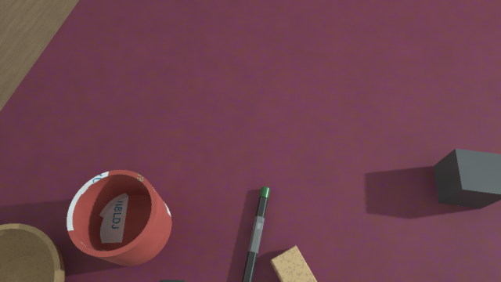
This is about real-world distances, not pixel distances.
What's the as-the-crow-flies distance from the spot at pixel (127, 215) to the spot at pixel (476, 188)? approximately 348mm
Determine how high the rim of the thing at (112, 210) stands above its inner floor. approximately 57mm
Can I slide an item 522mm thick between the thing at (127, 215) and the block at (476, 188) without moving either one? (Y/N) N
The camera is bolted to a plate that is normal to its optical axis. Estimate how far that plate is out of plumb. approximately 62°
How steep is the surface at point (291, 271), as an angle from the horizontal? approximately 0°
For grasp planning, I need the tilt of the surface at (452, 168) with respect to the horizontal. approximately 90°
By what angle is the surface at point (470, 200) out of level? approximately 90°
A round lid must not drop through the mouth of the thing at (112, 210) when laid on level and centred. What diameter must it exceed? approximately 68mm
